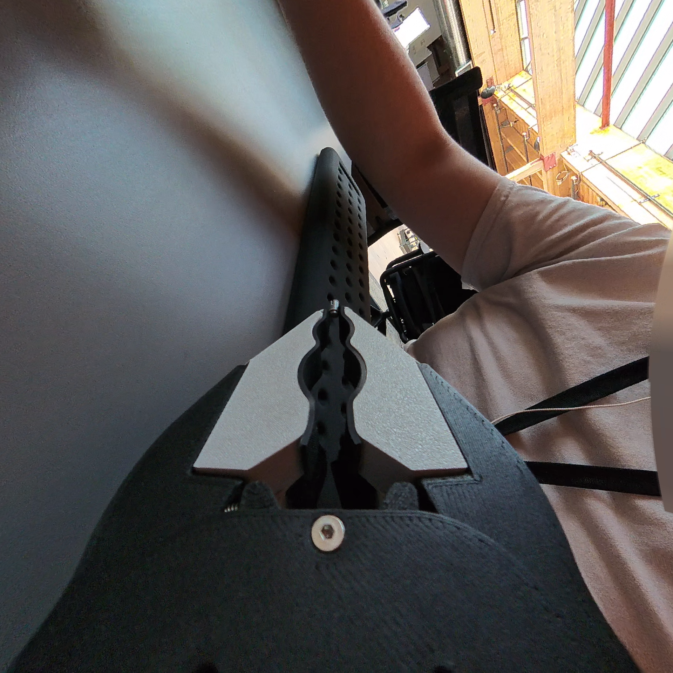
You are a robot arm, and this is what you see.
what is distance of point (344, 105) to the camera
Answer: around 27.2 cm
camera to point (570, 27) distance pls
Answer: around 408.3 cm
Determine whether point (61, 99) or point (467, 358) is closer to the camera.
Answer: point (61, 99)
